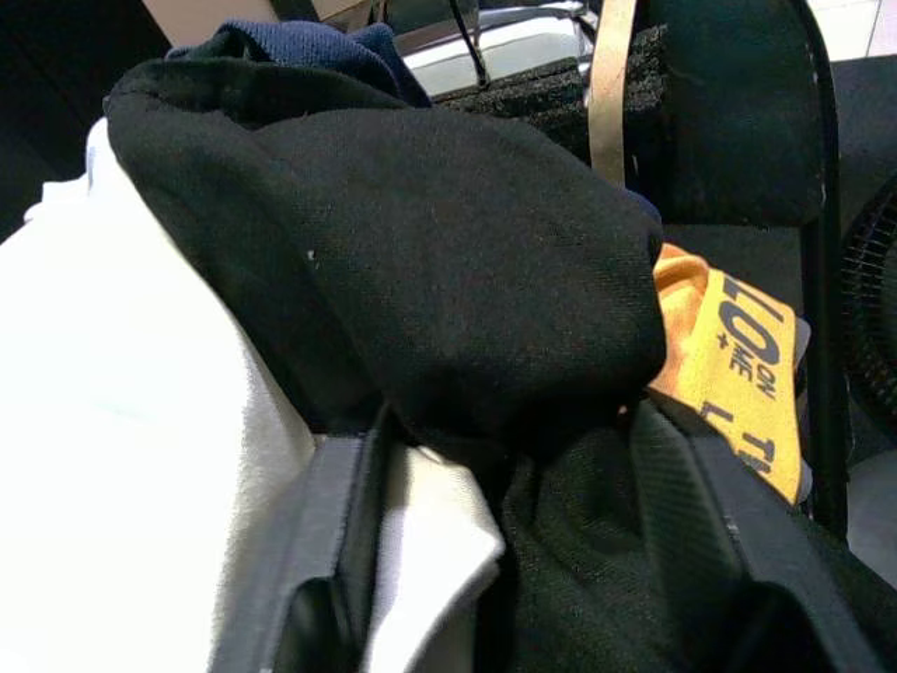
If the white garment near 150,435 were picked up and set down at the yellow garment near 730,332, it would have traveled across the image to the right.
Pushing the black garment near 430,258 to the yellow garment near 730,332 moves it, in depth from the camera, farther
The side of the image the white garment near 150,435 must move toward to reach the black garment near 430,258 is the right.
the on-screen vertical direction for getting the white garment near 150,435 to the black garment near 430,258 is up
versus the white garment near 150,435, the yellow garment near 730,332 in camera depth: farther
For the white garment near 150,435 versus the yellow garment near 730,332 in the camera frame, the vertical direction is down.
